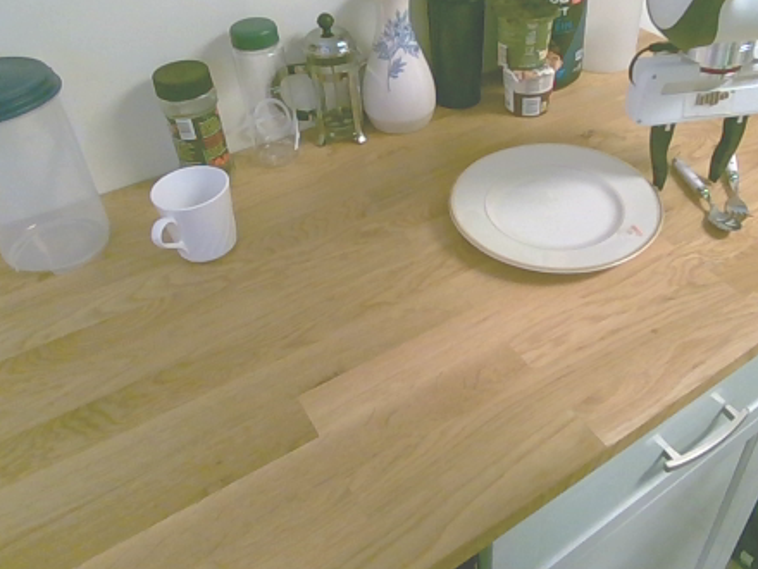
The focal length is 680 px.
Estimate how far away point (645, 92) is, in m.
0.776
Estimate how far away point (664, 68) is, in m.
0.765
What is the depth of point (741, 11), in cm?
61.3
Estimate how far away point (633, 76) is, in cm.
77.9
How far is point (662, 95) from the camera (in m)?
0.783
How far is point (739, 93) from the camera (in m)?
0.803
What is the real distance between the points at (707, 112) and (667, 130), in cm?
4.9
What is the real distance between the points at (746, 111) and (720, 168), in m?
0.085
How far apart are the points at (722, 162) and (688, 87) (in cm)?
13.5
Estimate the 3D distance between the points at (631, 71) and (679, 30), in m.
0.148
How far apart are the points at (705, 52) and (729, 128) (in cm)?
13.5
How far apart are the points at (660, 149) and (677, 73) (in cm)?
10.2
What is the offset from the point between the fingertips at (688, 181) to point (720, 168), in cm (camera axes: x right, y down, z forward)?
3.9, -1.7, -1.0
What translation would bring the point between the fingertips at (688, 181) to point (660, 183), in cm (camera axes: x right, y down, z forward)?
-4.2, 0.3, -2.1
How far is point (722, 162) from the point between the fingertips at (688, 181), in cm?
4.8
